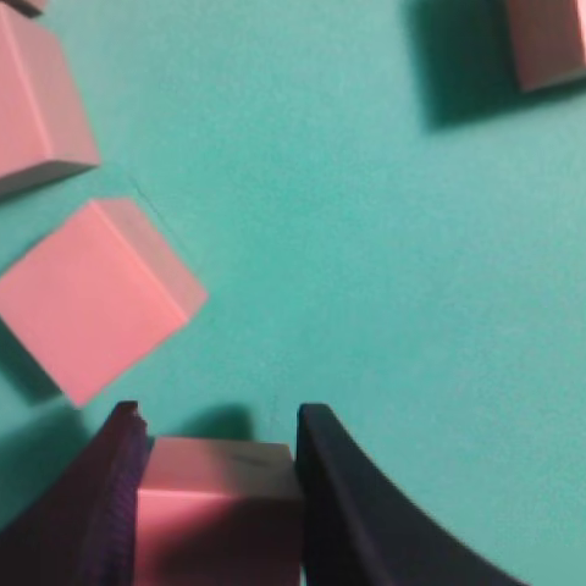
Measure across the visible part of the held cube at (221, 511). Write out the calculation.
Real span ≈ 2.7 cm
Edge pixels: (137, 511), (302, 511)
Span in the image = 302 - 137 = 165 px
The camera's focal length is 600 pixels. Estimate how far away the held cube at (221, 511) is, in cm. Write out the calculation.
Distance = focal length × real span / span in the image = 600 × 2.7 / 165 = 9.8 cm
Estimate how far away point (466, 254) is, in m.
0.14
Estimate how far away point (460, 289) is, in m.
0.14
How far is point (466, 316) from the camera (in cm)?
13.8
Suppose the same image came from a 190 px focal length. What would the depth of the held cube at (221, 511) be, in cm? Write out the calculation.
Distance = focal length × real span / span in the image = 190 × 2.7 / 165 = 3.1 cm
